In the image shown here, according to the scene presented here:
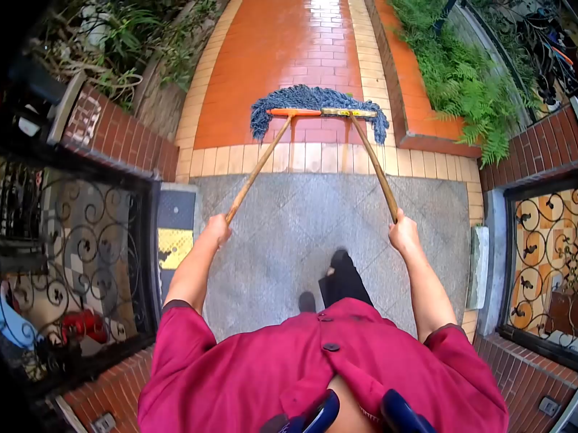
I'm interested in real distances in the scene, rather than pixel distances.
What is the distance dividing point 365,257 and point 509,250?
111.1 cm

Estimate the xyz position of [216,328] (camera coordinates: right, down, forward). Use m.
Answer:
(-0.514, 0.760, 1.333)

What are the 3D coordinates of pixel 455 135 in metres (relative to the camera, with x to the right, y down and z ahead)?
(1.052, -0.537, 1.061)

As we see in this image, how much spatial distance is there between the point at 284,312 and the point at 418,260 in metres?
1.07

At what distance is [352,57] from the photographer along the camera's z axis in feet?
4.67

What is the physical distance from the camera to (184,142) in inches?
57.84

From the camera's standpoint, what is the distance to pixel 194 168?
1.44 metres

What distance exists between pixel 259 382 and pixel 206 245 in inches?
13.32

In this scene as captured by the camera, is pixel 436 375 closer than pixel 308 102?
Yes

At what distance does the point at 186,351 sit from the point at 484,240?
1688 millimetres

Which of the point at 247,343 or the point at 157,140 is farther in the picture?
the point at 157,140

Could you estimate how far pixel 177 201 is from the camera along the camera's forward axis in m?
1.33

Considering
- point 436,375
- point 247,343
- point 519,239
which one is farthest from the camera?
point 519,239

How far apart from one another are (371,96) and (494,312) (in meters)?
1.84

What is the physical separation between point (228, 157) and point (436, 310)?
141.1 cm

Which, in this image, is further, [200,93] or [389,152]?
[200,93]

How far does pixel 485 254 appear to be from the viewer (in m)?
1.07

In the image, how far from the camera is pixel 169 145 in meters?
1.37

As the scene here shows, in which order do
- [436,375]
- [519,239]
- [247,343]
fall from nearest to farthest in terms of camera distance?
[436,375] → [247,343] → [519,239]

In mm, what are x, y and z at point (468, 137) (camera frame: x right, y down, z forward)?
(1048, -489, 935)

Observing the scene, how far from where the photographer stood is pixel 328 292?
0.84 metres

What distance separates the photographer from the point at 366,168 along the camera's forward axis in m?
1.31

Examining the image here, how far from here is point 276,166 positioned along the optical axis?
1373mm
